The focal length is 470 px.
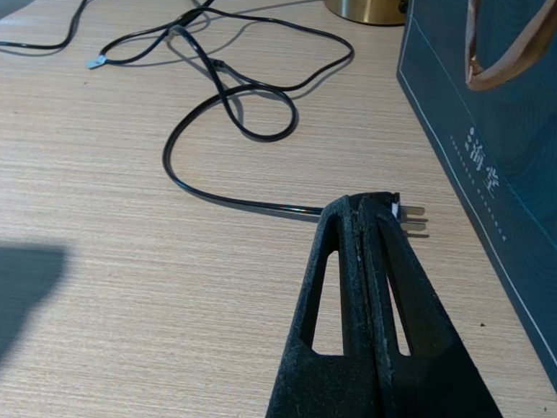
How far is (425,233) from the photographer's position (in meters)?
0.277

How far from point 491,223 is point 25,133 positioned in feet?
1.092

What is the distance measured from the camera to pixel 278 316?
24.5 centimetres

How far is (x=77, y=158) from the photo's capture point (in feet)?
1.116

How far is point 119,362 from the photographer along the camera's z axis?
0.766ft

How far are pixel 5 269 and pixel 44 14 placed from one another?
0.316 metres

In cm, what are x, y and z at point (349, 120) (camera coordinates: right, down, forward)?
(5.4, -6.6, 34.8)

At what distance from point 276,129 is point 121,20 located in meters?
0.228

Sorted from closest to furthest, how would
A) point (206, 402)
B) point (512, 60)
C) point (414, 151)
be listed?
point (512, 60), point (206, 402), point (414, 151)

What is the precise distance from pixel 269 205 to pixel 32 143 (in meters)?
0.190

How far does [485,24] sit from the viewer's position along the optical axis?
0.221 m

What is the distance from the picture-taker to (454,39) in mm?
265

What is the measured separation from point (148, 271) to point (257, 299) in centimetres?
6.6

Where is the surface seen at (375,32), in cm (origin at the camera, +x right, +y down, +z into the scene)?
(8.9, -16.2, 42.5)

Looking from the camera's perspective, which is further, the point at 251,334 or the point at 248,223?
the point at 248,223

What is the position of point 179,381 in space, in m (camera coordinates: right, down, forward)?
(-0.047, 0.083, 0.224)

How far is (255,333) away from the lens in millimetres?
239

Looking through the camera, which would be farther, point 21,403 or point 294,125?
point 294,125

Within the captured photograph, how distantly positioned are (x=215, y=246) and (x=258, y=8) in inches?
11.48

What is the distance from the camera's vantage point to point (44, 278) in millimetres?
272

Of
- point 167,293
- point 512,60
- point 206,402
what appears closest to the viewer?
point 512,60

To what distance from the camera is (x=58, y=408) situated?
21.9 centimetres
